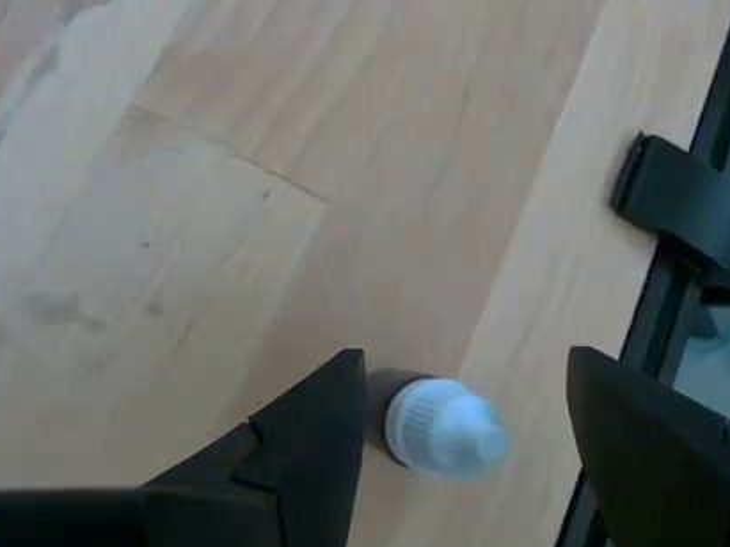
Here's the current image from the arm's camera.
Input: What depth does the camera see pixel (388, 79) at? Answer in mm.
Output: ~140mm
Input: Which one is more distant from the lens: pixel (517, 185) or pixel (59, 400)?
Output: pixel (517, 185)
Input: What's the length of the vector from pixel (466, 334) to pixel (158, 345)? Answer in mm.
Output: ~70mm
